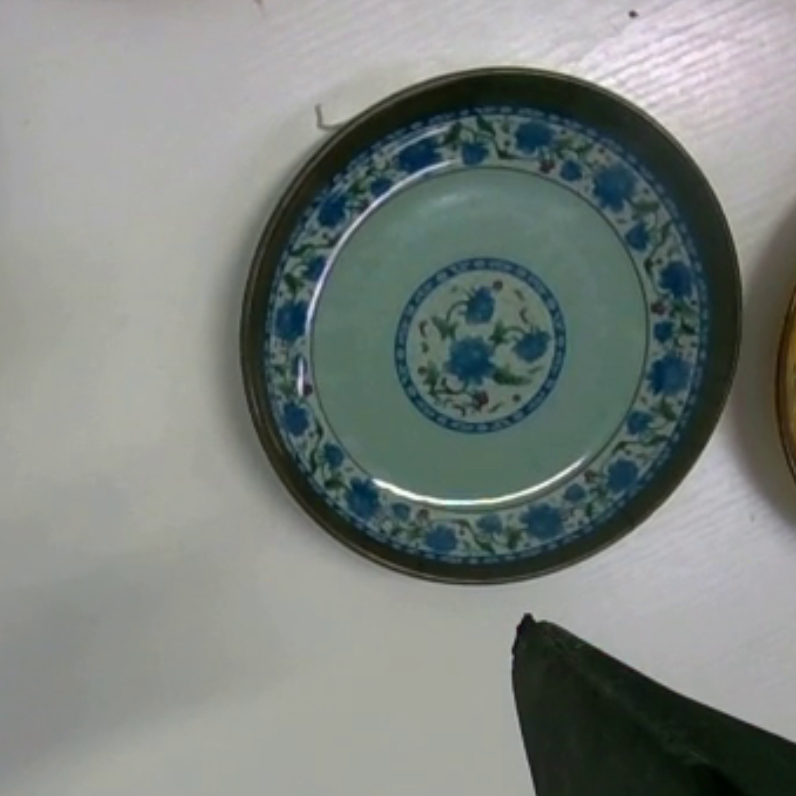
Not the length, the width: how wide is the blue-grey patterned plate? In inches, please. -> 5.9
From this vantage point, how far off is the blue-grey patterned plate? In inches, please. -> 11.2
